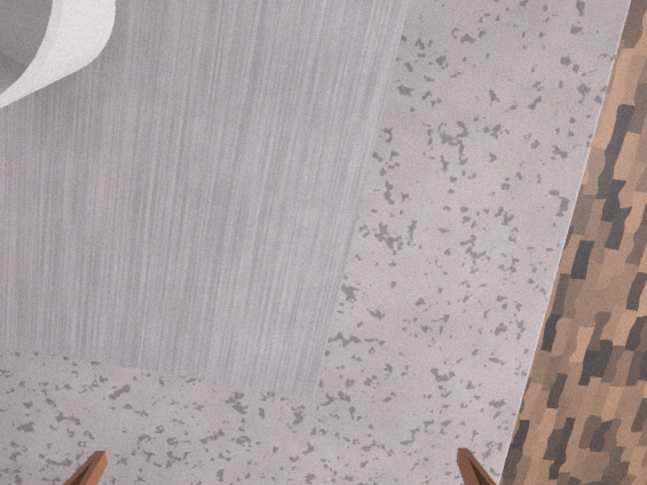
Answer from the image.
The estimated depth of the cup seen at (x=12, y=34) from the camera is 23 centimetres.
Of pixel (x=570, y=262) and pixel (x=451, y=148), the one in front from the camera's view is pixel (x=451, y=148).
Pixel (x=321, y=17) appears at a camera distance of 23 centimetres.
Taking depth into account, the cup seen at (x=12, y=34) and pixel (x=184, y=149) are 9 centimetres apart.
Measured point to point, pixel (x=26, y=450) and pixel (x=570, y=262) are 109 centimetres apart.
